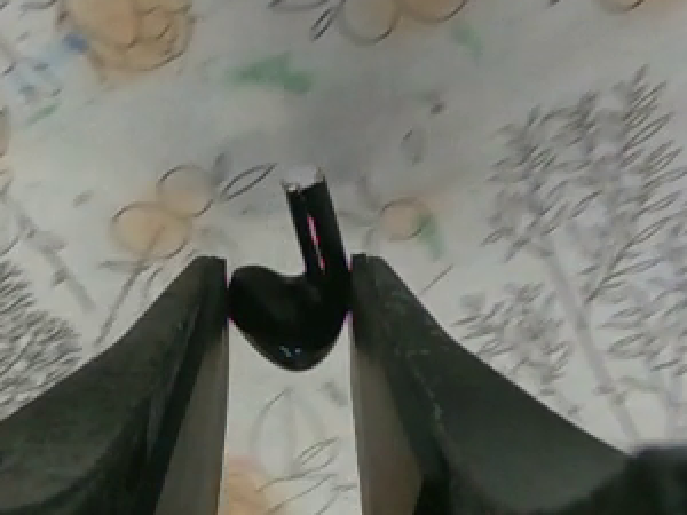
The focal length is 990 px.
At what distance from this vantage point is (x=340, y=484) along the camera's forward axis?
0.693 feet

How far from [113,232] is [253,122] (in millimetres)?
31

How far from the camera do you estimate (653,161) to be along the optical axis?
16.7 centimetres

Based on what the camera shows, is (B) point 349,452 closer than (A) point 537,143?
No

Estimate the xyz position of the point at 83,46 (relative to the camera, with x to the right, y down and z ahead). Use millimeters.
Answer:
(-38, -31, 141)

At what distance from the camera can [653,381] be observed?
203 millimetres

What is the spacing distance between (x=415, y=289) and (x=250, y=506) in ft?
0.215

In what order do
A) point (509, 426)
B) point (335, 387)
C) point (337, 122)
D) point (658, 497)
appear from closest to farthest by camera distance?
point (658, 497) < point (509, 426) < point (337, 122) < point (335, 387)

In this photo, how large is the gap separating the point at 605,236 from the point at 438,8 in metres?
0.056

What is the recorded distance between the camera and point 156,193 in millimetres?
159

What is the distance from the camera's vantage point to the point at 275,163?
15.8 cm

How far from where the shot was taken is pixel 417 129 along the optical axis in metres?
0.157

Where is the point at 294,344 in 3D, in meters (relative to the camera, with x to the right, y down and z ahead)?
(-0.008, 0.013, 0.152)

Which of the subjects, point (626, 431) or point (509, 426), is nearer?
point (509, 426)

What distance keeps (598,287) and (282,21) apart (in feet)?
0.262

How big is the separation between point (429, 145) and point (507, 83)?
1.6 centimetres

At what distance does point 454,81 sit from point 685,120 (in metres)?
0.040

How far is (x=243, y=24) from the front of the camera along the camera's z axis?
14.1cm

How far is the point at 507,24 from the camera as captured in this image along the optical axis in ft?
0.482

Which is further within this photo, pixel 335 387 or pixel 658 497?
pixel 335 387

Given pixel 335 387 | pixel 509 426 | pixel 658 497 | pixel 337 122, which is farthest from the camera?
pixel 335 387

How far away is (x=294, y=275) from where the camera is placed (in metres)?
0.173

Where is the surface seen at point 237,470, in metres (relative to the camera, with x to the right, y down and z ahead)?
(-0.022, 0.042, 0.205)
